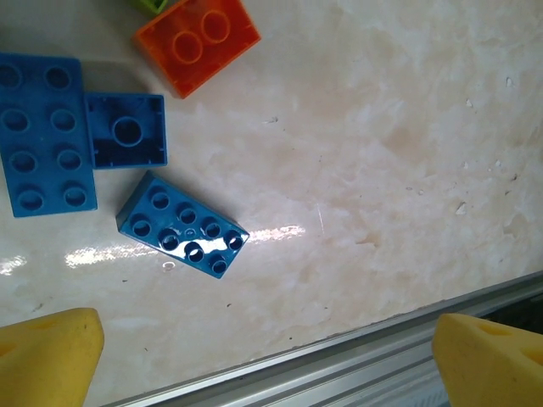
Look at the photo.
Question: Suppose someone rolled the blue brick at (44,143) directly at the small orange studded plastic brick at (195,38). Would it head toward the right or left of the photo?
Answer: right

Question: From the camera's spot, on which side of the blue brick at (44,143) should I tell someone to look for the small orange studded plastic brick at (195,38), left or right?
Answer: right

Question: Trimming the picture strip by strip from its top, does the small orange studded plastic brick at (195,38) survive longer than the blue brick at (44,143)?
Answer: no

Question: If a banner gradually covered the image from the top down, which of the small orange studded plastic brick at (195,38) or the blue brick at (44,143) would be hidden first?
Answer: the small orange studded plastic brick

